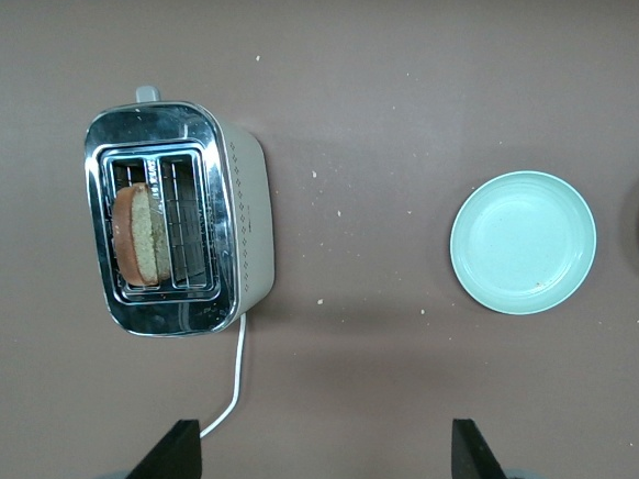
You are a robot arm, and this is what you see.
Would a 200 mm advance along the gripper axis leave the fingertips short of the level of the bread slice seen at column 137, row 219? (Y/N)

Y

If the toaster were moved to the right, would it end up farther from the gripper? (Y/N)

N

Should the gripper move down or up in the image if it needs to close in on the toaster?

up

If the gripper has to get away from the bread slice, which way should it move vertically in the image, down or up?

down

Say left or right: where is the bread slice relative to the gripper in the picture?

left

